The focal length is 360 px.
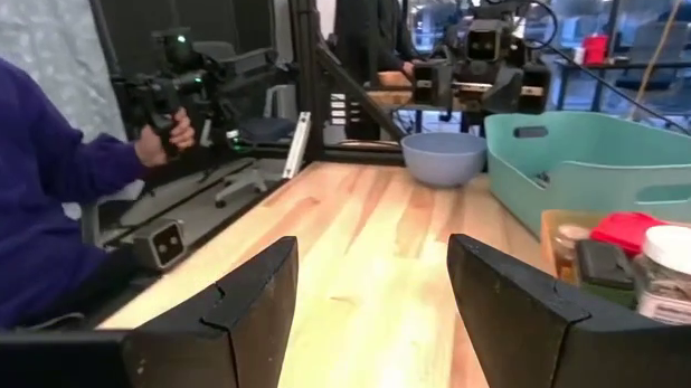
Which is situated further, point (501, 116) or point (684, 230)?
point (501, 116)

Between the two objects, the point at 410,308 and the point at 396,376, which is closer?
the point at 396,376

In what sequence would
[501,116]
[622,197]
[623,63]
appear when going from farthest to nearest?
[623,63] → [501,116] → [622,197]

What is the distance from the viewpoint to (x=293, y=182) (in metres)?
0.680

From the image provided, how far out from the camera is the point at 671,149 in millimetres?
445

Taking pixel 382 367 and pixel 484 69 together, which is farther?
pixel 484 69

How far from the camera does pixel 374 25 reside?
1789 mm

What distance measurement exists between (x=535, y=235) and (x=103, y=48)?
2803 mm

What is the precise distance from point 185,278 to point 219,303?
386mm

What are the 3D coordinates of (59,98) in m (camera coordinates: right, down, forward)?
(-1.605, -0.534, 2.022)

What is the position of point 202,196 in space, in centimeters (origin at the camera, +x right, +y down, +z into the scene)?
(-111.5, 1.7, 284.5)

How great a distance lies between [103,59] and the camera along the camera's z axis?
7.691 ft

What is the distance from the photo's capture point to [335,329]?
0.328 meters

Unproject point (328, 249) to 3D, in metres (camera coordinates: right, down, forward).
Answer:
(-0.022, 0.070, 0.456)

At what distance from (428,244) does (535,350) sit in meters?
0.398

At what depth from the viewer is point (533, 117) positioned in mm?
583

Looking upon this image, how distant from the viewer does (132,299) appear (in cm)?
38.0

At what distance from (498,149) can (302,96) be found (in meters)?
0.394

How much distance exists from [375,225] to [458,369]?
25.0 centimetres

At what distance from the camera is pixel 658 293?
0.237m

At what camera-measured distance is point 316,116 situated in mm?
758

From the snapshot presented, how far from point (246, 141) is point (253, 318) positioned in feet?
2.848

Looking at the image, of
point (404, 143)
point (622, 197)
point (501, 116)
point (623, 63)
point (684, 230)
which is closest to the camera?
point (684, 230)
